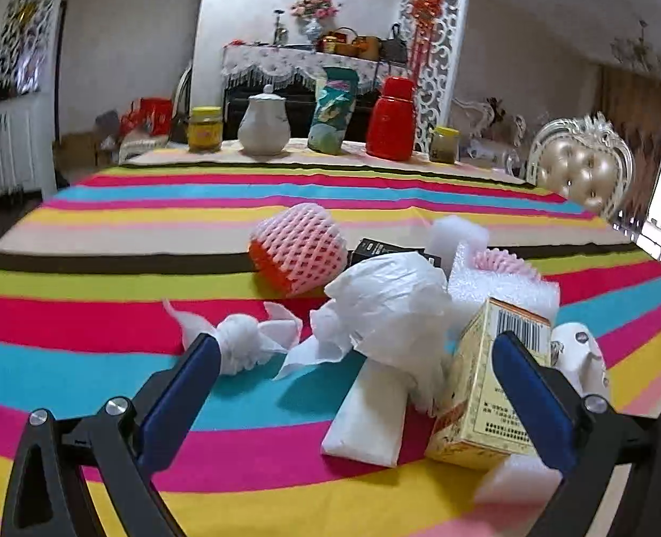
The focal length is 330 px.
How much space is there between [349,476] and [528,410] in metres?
0.121

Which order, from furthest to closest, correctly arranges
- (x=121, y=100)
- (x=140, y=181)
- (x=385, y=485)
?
(x=121, y=100), (x=140, y=181), (x=385, y=485)

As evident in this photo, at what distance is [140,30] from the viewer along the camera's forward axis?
7.650ft

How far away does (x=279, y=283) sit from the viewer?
289 mm

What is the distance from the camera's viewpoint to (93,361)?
19.6 cm

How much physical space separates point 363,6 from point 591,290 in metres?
3.062

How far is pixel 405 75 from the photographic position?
8.099 feet

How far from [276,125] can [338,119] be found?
182 millimetres

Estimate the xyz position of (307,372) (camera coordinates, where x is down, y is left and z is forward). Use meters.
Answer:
(0.075, 0.017, 0.229)

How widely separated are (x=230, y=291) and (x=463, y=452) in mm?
236

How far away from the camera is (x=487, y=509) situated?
0.449 feet

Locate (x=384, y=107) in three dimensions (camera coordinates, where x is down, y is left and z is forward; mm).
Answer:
(-440, -144, 821)

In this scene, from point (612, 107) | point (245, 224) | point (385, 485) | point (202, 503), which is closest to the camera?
point (202, 503)

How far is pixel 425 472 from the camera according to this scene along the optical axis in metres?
0.164

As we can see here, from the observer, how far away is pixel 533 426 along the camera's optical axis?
74mm

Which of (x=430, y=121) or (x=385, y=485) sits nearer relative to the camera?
(x=385, y=485)

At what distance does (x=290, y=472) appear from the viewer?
0.525 feet

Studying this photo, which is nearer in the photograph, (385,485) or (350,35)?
(385,485)

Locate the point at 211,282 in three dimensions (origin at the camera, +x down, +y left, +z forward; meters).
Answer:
(0.014, 0.116, 0.307)

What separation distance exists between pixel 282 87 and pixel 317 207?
91.85 inches

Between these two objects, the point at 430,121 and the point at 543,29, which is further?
the point at 543,29

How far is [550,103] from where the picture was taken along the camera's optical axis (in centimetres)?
362.2

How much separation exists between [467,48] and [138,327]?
13.065ft
